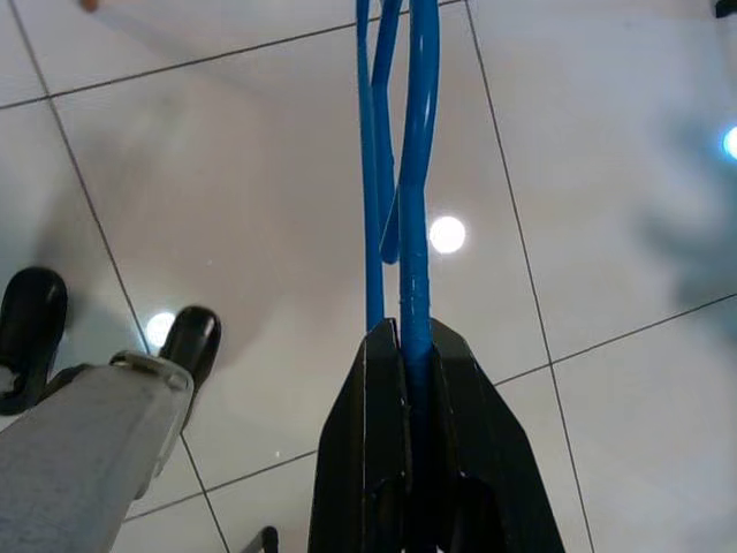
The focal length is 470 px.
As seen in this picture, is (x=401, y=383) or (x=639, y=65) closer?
(x=401, y=383)

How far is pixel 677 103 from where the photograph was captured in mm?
849

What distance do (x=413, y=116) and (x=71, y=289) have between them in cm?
68.1

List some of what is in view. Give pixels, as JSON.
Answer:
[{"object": "blue hanger", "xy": [416, 173]}]

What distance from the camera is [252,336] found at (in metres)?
0.675

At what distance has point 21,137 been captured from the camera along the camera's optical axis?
23.36 inches

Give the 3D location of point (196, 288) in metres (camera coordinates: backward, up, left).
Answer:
(-0.654, -0.023, 0.249)

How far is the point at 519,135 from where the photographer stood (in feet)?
2.454

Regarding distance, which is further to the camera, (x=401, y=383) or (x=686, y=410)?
(x=686, y=410)

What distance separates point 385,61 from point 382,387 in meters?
0.136

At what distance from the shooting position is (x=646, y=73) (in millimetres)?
833

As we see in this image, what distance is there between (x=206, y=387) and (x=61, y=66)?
1.556ft

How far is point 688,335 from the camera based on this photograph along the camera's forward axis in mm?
860

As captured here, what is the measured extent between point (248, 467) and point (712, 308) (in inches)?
34.66

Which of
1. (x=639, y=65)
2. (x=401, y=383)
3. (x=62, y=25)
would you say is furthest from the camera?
(x=639, y=65)

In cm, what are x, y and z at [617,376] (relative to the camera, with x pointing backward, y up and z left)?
(-82.8, -18.6, -44.3)

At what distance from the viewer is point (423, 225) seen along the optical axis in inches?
3.48

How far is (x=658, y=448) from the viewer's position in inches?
33.76
